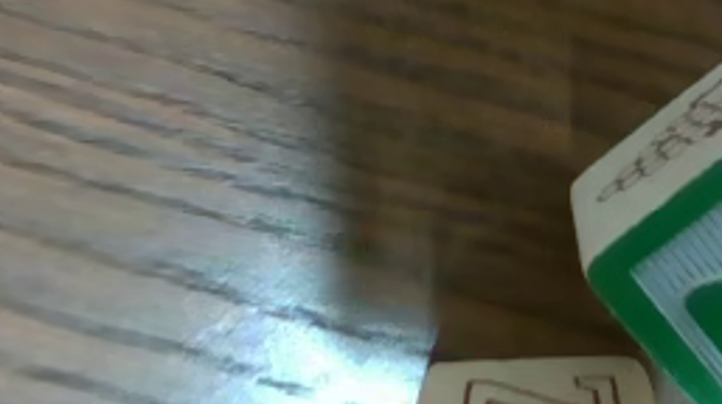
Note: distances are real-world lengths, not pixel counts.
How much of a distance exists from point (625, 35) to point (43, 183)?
76 millimetres

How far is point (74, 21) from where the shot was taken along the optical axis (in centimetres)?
12.0

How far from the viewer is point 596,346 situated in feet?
0.390

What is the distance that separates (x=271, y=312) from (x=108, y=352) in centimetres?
2.3

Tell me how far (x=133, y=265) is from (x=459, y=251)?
4.2 cm

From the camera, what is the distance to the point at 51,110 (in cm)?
12.3

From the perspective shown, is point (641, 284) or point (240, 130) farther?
point (240, 130)

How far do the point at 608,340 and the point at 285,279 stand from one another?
0.043m

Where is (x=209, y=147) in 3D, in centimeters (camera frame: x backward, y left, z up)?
(-12.1, 1.8, 0.7)

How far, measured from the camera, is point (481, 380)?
11.6 cm

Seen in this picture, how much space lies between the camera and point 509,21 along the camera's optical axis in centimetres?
11.0

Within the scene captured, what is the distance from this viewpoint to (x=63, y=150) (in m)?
0.125

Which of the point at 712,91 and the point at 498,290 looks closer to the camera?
the point at 712,91

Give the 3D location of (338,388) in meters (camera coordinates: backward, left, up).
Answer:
(-0.127, 0.002, -0.025)

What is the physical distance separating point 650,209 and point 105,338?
0.257 ft

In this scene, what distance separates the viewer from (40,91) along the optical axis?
0.404ft

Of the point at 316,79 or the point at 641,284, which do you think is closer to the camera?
the point at 641,284

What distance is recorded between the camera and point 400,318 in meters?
0.123

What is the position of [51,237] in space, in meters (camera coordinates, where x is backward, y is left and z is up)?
(-0.128, 0.039, -0.004)

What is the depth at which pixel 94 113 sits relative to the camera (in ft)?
0.402
